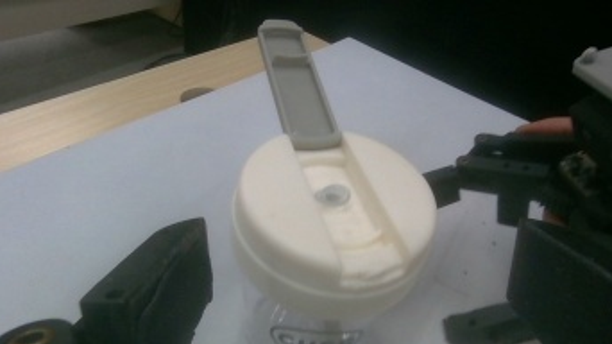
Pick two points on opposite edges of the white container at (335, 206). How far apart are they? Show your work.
Actual size ≈ 6.9 cm
Edges: (238, 258), (429, 248)
Size in pixels = √((429 - 238)² + (258 - 248)²) = 191 px
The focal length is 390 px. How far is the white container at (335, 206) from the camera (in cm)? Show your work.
Depth = focal length · actual size / size in pixels = 390 · 6.9 / 191 = 14.1 cm
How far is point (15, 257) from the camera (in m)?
0.23
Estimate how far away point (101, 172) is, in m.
0.29
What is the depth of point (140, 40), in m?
1.78
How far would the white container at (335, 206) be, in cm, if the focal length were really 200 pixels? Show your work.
Depth = focal length · actual size / size in pixels = 200 · 6.9 / 191 = 7.2 cm
